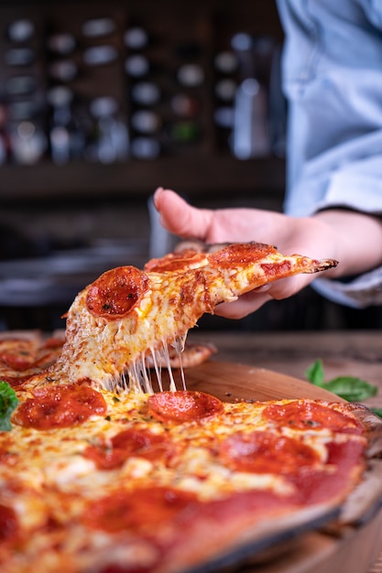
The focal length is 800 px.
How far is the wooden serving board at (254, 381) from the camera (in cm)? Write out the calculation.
Edges: (185, 373), (342, 401)
Actual size ≈ 10.8 cm
Size in pixels = √((342 - 185)² + (401 - 373)²) = 159 px
Distance from the camera = focal length × actual size / size in pixels = 800 × 10.8 / 159 = 54.3 cm
